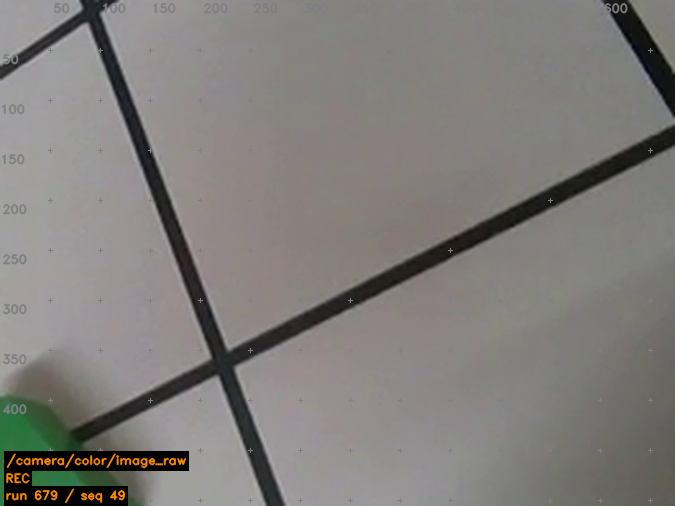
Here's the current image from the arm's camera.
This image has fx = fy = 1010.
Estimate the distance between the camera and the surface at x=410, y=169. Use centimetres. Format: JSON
{"value_cm": 21.5}
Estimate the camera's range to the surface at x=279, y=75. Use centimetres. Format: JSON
{"value_cm": 23.2}
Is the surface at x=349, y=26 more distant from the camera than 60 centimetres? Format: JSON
{"value": false}
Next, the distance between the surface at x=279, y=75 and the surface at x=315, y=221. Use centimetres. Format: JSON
{"value_cm": 3.6}
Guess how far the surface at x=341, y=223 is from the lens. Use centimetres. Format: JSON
{"value_cm": 21.6}
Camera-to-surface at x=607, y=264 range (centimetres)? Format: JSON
{"value_cm": 19.7}
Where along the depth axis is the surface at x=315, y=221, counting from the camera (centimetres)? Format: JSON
{"value_cm": 21.8}
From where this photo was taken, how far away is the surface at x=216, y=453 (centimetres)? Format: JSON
{"value_cm": 20.9}
